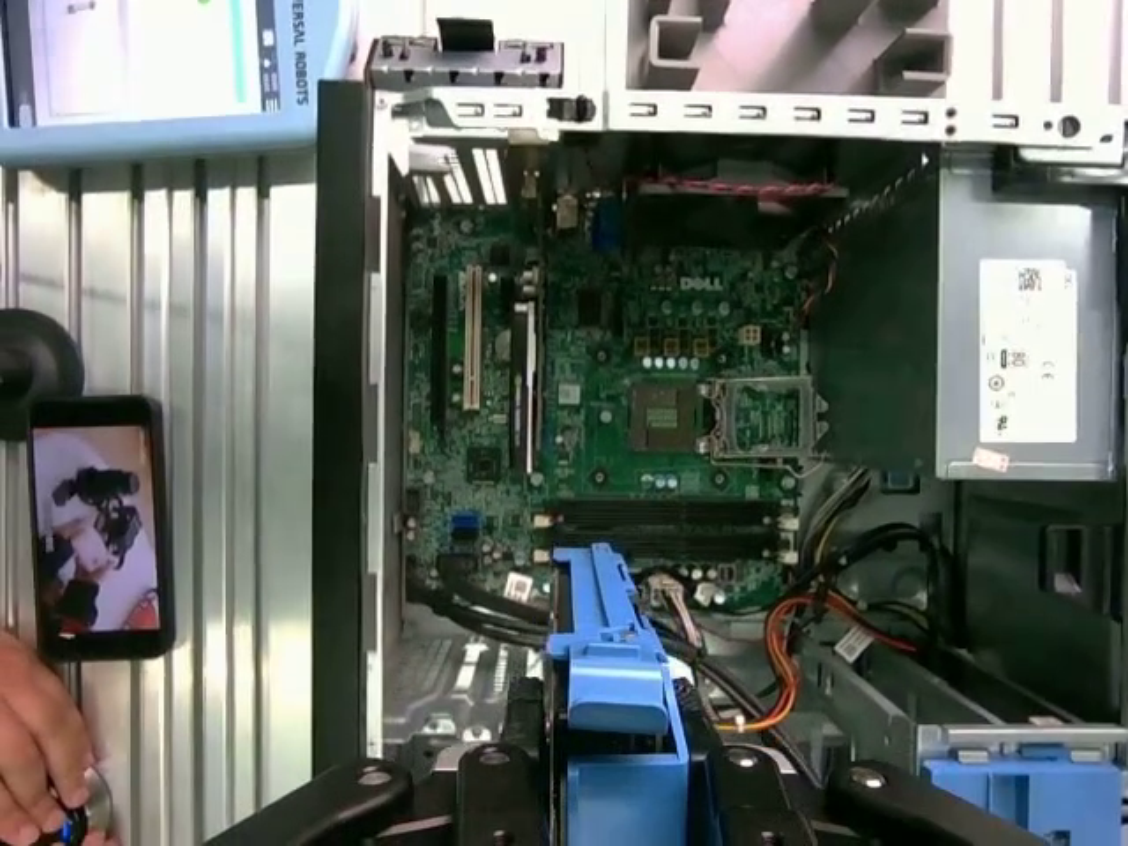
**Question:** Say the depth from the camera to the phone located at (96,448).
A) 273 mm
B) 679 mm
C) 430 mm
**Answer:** C

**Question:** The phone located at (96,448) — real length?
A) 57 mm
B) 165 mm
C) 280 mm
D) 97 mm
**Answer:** B

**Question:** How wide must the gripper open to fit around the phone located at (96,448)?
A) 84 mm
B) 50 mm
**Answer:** A

